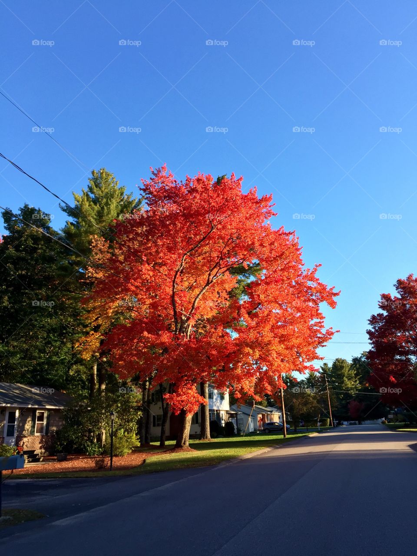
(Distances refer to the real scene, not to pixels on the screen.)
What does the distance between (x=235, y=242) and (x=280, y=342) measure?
17.6ft

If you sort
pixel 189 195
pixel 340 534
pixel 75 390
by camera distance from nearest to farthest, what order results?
pixel 340 534
pixel 189 195
pixel 75 390

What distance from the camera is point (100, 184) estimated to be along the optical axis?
33.6 metres

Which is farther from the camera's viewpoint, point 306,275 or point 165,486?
point 306,275

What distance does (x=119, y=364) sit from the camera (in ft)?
68.7

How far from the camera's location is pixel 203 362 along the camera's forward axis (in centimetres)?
1850

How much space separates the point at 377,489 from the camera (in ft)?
29.9

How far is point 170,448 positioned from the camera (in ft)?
81.4

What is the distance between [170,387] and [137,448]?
8275mm

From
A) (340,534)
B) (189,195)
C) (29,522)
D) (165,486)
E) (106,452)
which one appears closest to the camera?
(340,534)

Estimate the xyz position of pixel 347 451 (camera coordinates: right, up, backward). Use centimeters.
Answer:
(631, -791, -1842)

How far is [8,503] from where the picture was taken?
975 centimetres

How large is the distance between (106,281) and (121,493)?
12.1 metres

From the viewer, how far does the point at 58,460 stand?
68.9ft

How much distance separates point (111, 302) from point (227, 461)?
34.6 ft

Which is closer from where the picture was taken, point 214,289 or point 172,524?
point 172,524

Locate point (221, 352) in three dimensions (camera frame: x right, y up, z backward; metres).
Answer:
(0.60, -3.36, -18.25)

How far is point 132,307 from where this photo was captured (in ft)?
74.7

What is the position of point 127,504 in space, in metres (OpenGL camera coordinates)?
(-1.78, -4.95, -8.85)

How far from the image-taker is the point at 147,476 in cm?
1401

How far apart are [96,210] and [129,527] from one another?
2599 cm

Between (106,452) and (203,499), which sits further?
(106,452)

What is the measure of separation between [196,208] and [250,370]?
7857 mm
